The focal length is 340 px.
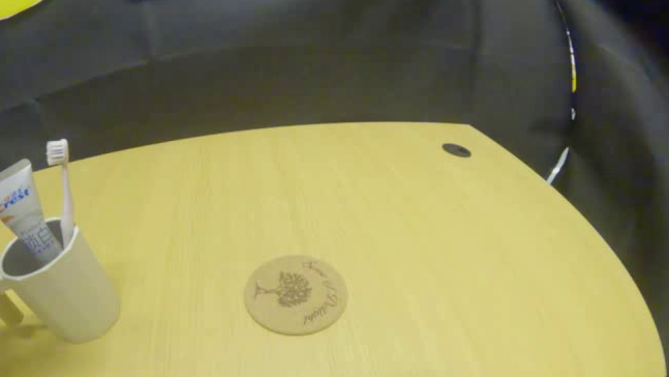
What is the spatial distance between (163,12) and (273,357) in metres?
0.60

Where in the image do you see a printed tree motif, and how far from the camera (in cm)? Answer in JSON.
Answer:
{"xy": [296, 294], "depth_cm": 27.4}

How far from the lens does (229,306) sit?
10.03 inches

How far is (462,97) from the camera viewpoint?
687 millimetres

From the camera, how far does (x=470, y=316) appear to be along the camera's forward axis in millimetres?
269

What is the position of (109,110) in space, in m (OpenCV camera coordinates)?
(-0.402, -0.196, 0.516)

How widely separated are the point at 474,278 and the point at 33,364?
434 millimetres

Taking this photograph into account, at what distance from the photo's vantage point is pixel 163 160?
1.688 ft

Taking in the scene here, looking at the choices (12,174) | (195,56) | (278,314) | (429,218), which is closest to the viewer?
(12,174)

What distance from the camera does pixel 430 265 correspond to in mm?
326

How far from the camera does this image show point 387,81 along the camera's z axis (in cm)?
63.1

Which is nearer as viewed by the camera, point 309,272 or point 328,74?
point 309,272

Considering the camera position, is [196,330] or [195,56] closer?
[196,330]

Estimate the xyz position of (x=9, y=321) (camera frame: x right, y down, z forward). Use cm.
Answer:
(-27.7, 11.9, 16.1)

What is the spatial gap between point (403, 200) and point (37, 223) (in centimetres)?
39.6

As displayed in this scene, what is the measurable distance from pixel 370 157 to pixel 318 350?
1.218 ft

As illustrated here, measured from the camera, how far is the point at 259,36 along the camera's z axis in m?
0.53

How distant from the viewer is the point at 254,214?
1.248 feet
